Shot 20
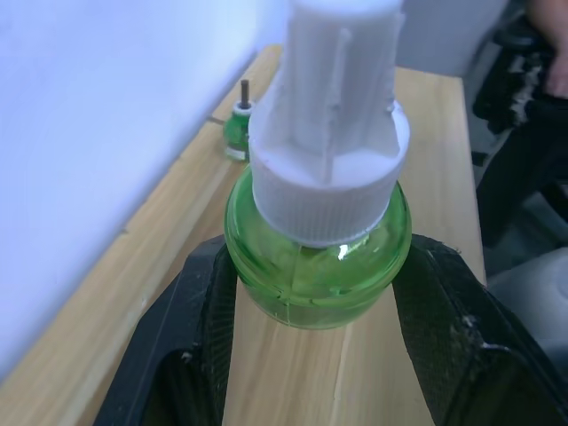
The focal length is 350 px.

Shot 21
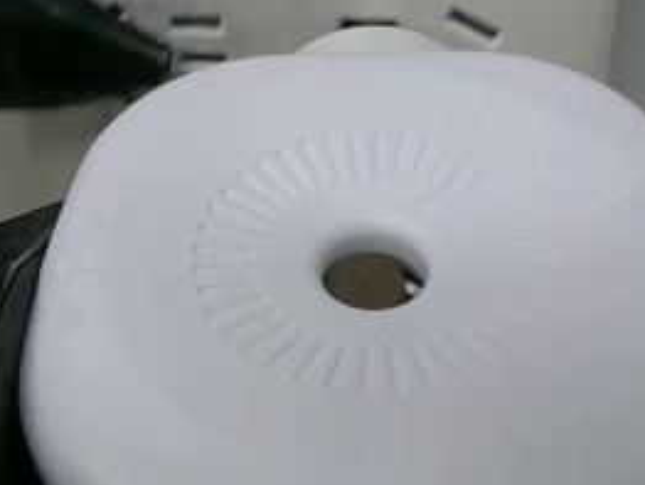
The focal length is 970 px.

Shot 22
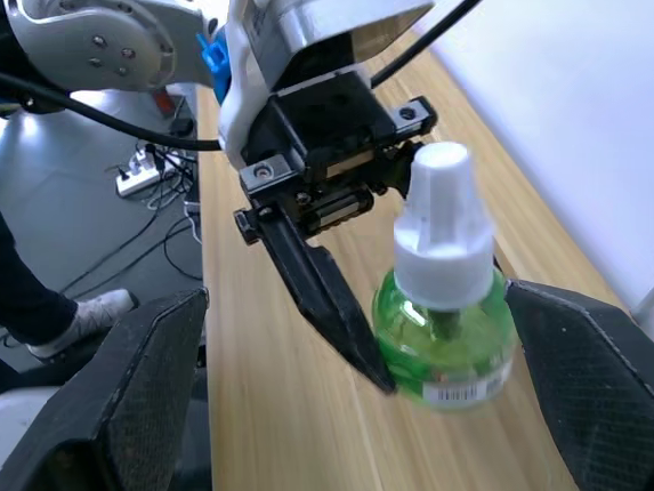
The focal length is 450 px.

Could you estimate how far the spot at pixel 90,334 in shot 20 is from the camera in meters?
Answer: approximately 0.234m
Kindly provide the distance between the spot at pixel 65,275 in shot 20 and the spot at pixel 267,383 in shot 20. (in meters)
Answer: approximately 0.168m
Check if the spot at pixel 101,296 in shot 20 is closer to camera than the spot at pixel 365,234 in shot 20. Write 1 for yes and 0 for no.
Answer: 0
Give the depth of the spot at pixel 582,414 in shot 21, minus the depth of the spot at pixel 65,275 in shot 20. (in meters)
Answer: -0.188m
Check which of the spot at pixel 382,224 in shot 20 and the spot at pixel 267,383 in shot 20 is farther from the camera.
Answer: the spot at pixel 267,383 in shot 20
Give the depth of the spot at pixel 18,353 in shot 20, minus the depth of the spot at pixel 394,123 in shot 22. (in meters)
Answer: 0.070m
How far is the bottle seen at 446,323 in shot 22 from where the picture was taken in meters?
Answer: approximately 0.133m
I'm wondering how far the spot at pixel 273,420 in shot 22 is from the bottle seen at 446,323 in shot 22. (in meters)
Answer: approximately 0.190m
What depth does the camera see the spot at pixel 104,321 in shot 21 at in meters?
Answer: approximately 0.071m
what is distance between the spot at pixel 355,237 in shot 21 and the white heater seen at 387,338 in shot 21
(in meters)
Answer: approximately 0.010m
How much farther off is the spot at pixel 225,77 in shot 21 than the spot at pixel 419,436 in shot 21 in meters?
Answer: approximately 0.026m
